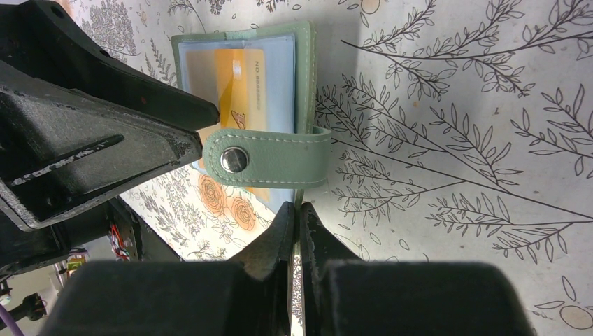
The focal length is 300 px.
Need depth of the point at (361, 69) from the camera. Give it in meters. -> Roughly 0.14 meters from the viewpoint.
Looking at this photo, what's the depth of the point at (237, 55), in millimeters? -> 162 millimeters from the camera.
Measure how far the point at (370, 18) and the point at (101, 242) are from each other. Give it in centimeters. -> approx 67 centimeters
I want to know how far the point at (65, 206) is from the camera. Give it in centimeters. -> Its depth is about 15 centimeters.
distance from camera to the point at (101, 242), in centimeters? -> Its depth is about 60 centimeters.
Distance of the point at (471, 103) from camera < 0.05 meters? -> no
